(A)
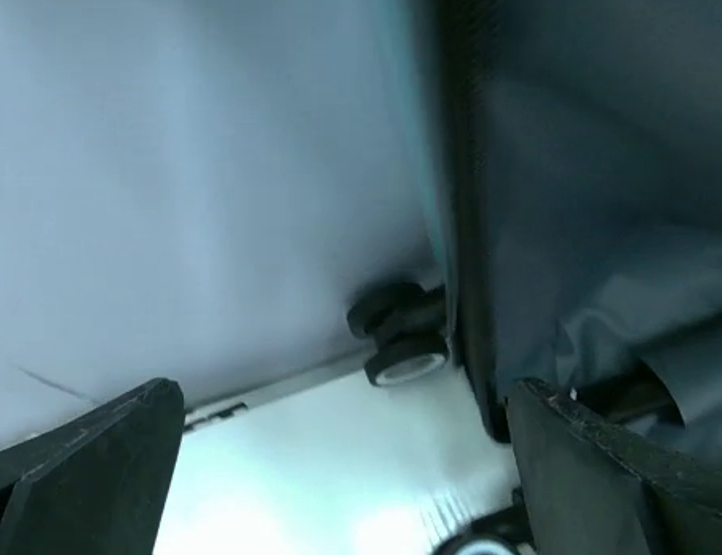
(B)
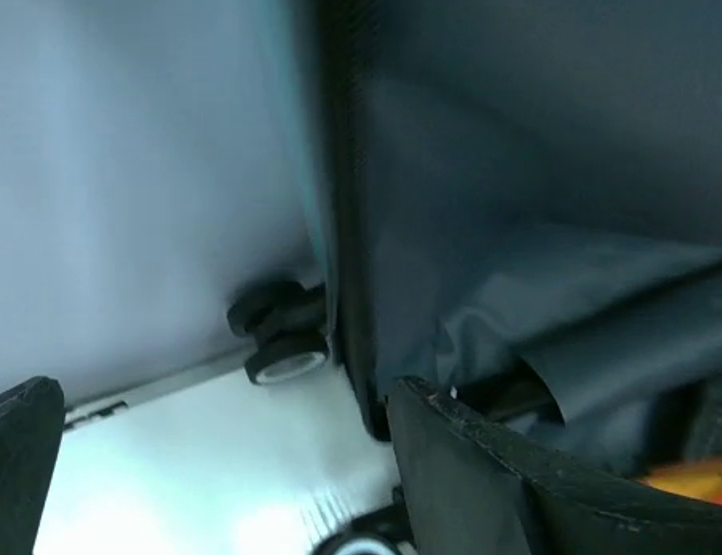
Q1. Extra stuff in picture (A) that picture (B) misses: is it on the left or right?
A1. left

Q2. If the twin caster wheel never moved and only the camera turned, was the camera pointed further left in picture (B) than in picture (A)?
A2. no

